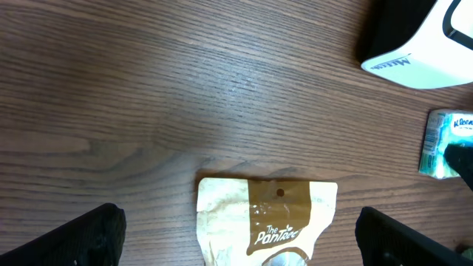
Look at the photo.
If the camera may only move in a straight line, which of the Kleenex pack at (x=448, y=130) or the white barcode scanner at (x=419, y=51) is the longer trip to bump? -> The Kleenex pack.
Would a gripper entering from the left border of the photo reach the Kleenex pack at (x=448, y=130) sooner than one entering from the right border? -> No.
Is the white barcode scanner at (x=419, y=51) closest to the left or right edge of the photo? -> Right.
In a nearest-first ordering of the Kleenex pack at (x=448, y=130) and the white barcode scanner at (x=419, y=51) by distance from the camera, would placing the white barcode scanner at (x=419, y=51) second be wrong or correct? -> Wrong.
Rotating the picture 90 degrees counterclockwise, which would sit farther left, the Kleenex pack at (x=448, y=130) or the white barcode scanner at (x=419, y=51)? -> The white barcode scanner.
